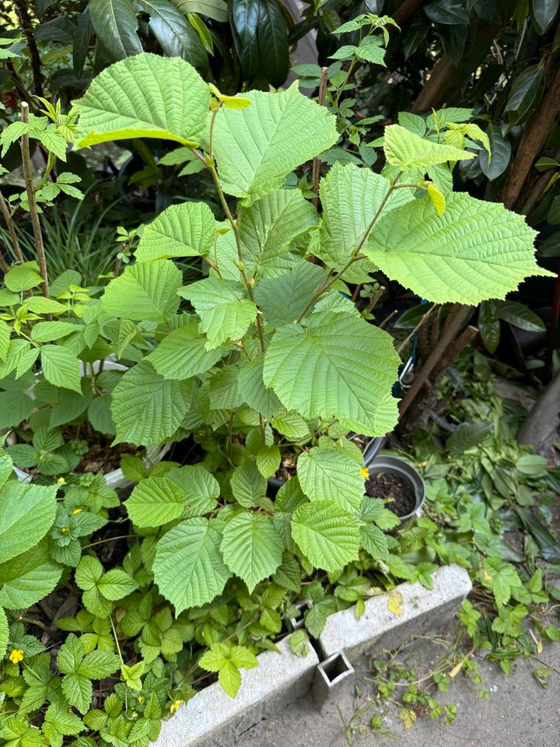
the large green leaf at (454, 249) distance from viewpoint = 56.8 centimetres
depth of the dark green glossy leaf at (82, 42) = 98.4 centimetres
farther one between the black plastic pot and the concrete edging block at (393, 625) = the black plastic pot
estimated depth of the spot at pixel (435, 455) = 131.4 centimetres
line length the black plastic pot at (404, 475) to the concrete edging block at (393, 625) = 30.5 centimetres
